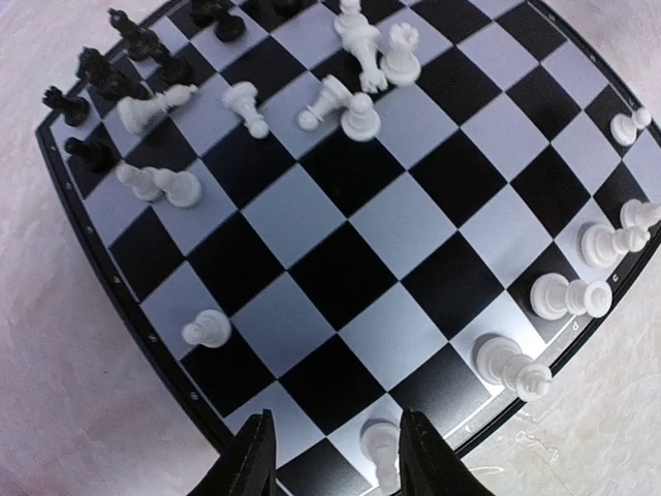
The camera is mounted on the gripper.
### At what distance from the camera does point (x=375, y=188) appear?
about 0.145 meters

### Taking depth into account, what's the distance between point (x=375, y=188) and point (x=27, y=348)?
about 0.232 meters

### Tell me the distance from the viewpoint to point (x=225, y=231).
about 0.149 meters

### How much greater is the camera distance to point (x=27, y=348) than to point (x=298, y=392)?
about 0.031 meters

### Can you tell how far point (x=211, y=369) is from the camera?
about 0.144 meters

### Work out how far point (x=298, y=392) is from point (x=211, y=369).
about 0.039 meters

